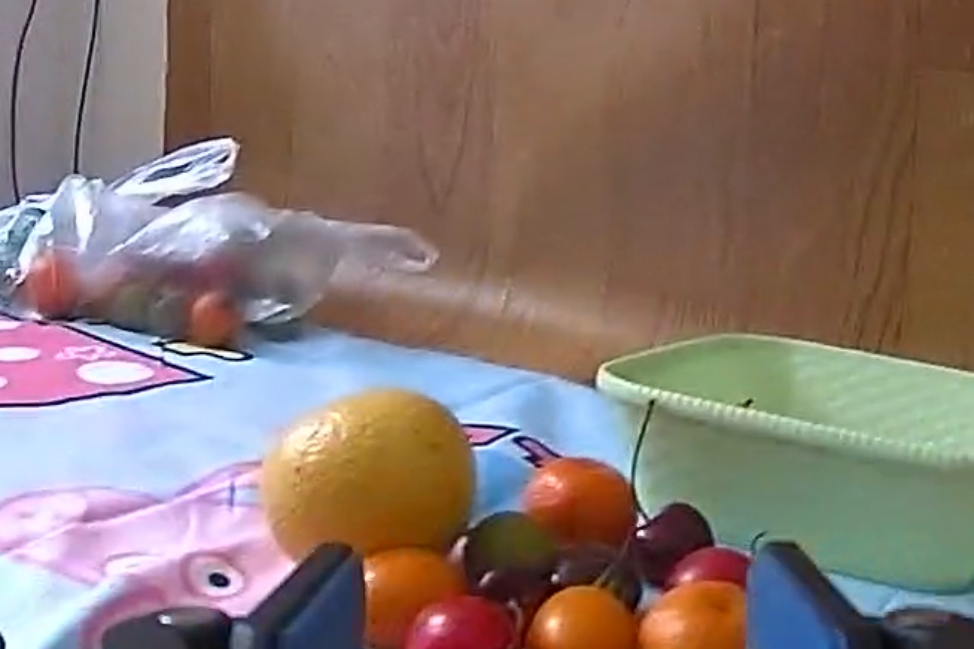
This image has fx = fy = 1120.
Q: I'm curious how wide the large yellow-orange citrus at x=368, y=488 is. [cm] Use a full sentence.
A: A grasp on the large yellow-orange citrus at x=368, y=488 requires a jaw opening of about 6.4 cm.
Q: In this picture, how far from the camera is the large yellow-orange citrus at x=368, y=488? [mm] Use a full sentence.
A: Seen from the camera, the large yellow-orange citrus at x=368, y=488 lies at a depth of 310 mm.
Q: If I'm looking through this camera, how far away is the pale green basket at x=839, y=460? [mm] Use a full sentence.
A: The depth of the pale green basket at x=839, y=460 is 358 mm.
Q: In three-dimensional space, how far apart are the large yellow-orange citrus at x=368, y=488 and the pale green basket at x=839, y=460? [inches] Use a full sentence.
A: The direct distance between the large yellow-orange citrus at x=368, y=488 and the pale green basket at x=839, y=460 works out to 6.1 in.
